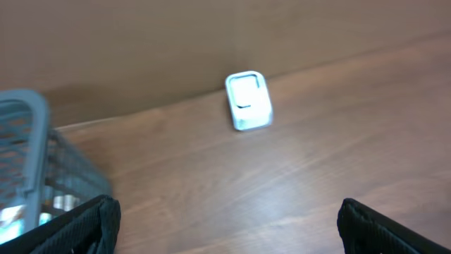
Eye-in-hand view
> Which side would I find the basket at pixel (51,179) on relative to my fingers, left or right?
left
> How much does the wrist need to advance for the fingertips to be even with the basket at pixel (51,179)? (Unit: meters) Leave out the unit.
0.176
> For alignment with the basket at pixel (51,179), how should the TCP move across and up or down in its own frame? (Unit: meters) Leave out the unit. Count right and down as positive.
(-0.240, 0.129)
